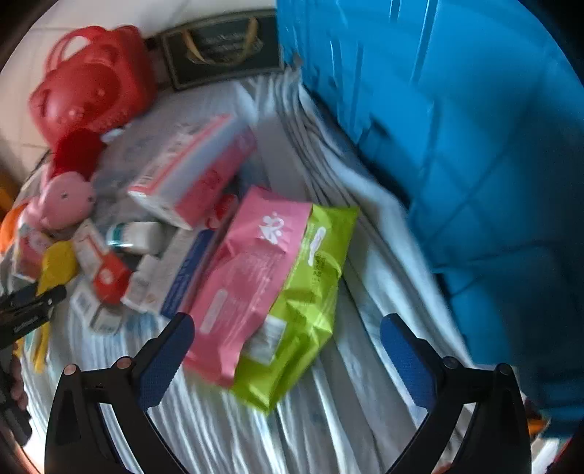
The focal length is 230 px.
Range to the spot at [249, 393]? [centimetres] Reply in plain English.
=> From where the picture was taken, the spot at [249, 393] is about 13.7 cm away.
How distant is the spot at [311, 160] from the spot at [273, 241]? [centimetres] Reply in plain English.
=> The spot at [311, 160] lies at a distance from the spot at [273, 241] of about 10.9 cm.
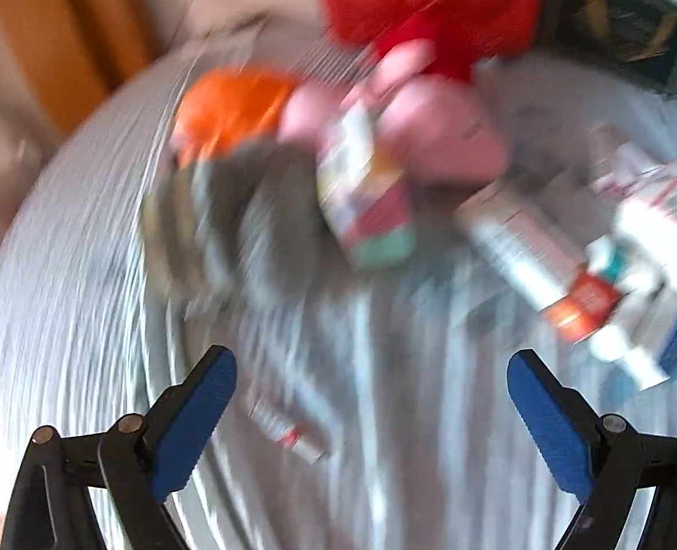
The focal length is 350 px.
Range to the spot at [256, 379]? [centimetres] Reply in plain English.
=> From where the picture was taken, the spot at [256, 379] is about 21.8 cm away.
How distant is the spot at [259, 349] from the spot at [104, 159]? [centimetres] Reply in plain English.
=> The spot at [259, 349] lies at a distance from the spot at [104, 159] of about 35.3 cm.
